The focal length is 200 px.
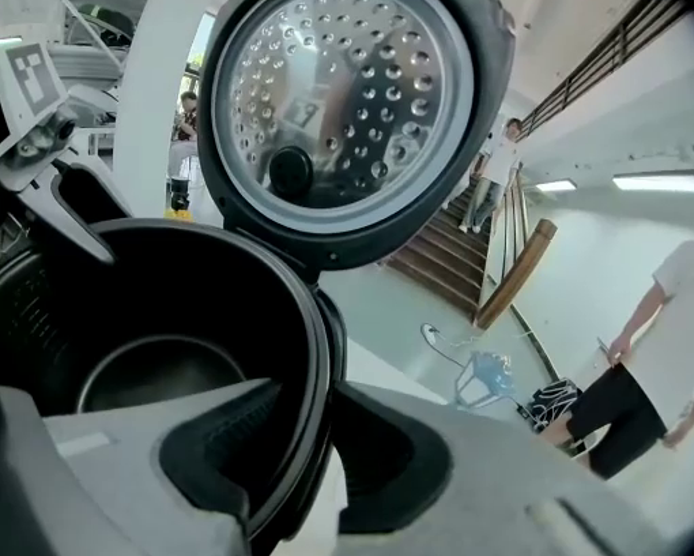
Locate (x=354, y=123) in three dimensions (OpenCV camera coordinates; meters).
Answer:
(0.009, -0.114, 0.133)

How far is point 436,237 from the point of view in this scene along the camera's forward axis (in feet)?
8.912

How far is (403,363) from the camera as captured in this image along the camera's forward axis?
4.113 feet

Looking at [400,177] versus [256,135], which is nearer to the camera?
[400,177]

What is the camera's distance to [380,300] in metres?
1.761

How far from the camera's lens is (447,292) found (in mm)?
2261

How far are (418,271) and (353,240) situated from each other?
233.6cm

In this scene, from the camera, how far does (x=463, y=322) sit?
1978mm

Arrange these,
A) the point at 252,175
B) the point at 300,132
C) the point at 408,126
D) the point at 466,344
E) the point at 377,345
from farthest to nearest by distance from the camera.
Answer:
the point at 466,344
the point at 377,345
the point at 252,175
the point at 300,132
the point at 408,126

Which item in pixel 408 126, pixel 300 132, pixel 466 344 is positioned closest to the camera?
pixel 408 126

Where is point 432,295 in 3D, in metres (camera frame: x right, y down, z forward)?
(0.928, 0.182, 2.205)

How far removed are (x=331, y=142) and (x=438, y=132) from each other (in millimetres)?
79

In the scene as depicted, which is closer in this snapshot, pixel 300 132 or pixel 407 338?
pixel 300 132

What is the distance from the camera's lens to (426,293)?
7.163ft

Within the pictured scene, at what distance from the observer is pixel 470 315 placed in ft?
7.096

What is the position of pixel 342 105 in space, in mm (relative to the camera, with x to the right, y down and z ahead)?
(1, -129, 129)

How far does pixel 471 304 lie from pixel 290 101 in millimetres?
2547

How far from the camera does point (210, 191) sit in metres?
0.184

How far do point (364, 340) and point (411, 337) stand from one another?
42.4 cm

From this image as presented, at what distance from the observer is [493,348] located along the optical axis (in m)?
1.801

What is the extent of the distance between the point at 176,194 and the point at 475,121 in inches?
16.99

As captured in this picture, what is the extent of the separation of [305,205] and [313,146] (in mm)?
50

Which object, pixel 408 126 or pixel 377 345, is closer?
pixel 408 126
